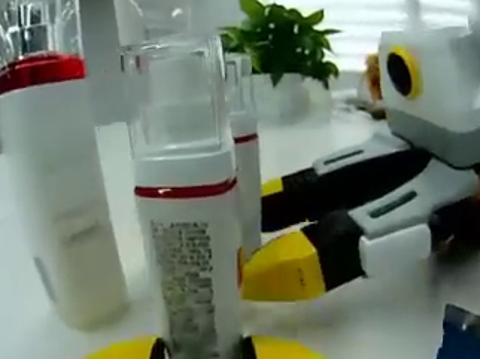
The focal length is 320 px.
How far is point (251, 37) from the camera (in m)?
0.768
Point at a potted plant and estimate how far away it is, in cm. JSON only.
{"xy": [285, 43], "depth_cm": 74.1}
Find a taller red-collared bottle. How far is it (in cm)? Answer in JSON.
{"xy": [42, 99], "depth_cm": 10.9}
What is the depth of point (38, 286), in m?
0.183
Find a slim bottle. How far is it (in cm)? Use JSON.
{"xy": [182, 143], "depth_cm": 7.8}
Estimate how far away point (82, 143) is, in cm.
12.5
